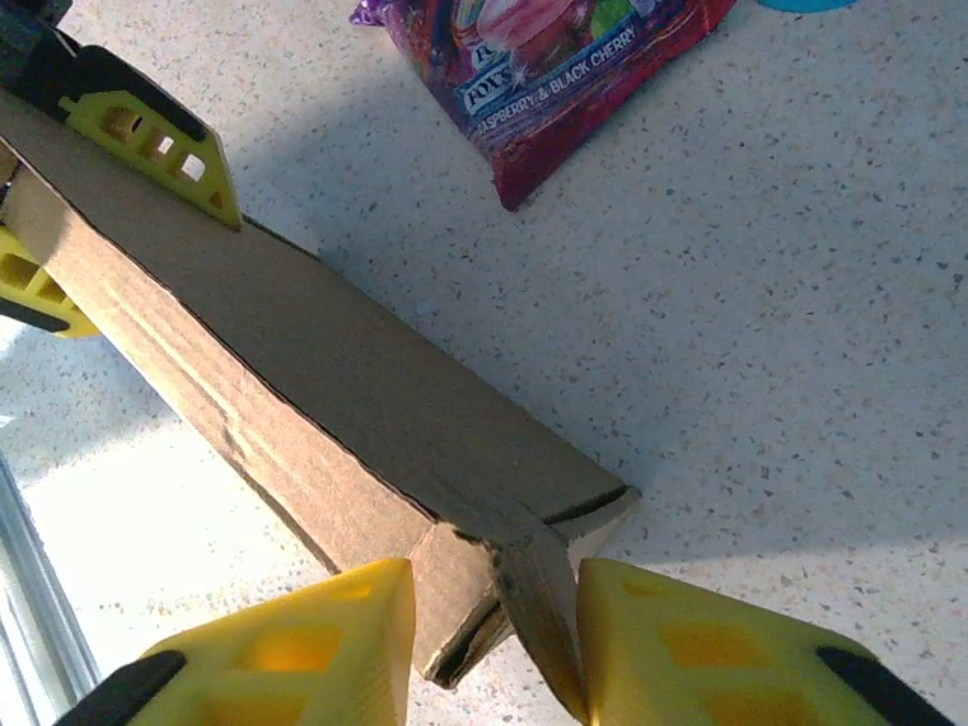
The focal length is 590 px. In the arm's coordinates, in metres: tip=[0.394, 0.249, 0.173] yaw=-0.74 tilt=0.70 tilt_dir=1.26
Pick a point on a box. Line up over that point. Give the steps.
Box: at (303, 394)
Where the gripper would land: (503, 584)
Error right in the image ≈ -0.052 m
Error up in the image ≈ 0.036 m
Image right, in the arm's axes = (cos(yaw), sin(yaw)) = (cos(-0.74), sin(-0.74)) = (0.738, -0.674)
Image up, in the arm's axes = (-sin(yaw), cos(yaw)) = (0.674, 0.738)
Move = error right × image right + error up × image up = -0.052 × (0.738, -0.674) + 0.036 × (0.674, 0.738) = (-0.014, 0.062) m
New position = tip + move = (0.394, 0.249) + (-0.014, 0.062) = (0.380, 0.311) m
Distance to move = √((-0.014)² + 0.062²) = 0.064 m
Lined up before the move (within 0.02 m)? 0.064 ≥ 0.02, so no
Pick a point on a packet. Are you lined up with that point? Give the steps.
Packet: at (561, 76)
Where the gripper would land: (503, 584)
Error right in the image ≈ -0.013 m, after correcting for the viewing angle (in raw pixels, the point is right of the landing spot)
Error up in the image ≈ 0.179 m
Image right, in the arm's axes = (cos(yaw), sin(yaw)) = (cos(-0.74), sin(-0.74)) = (0.738, -0.674)
Image up, in the arm's axes = (-sin(yaw), cos(yaw)) = (0.674, 0.738)
Move = error right × image right + error up × image up = -0.013 × (0.738, -0.674) + 0.179 × (0.674, 0.738) = (0.111, 0.141) m
New position = tip + move = (0.394, 0.249) + (0.111, 0.141) = (0.505, 0.390) m
Distance to move = √(0.111² + 0.141²) = 0.179 m
Lined up (within 0.02 m)? 0.179 ≥ 0.02, so no
